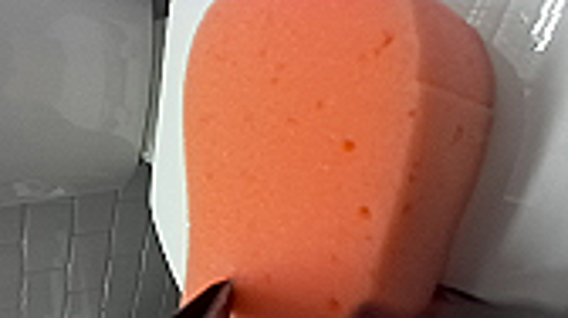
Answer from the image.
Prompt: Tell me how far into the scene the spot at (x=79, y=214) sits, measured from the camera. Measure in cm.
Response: ~61.5 cm

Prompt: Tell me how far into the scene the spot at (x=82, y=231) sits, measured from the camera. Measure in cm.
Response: ~63.0 cm

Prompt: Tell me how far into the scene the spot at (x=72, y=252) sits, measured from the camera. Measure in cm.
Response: ~63.2 cm

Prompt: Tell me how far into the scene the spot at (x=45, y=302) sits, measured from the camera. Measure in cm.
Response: ~63.2 cm

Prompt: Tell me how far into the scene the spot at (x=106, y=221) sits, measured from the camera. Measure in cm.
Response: ~65.5 cm

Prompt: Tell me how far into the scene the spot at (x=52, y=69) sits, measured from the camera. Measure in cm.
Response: ~30.1 cm

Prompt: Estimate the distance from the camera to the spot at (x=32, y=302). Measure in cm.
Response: ~61.5 cm

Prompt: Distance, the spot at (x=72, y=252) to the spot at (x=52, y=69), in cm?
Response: ~48.7 cm

